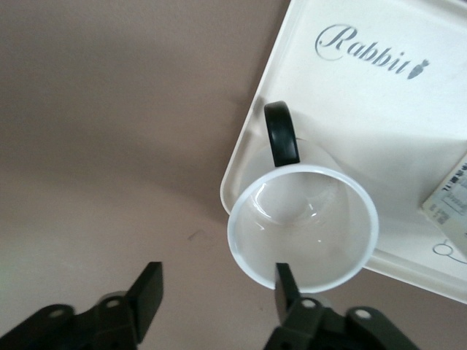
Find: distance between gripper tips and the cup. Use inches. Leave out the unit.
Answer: 5.2
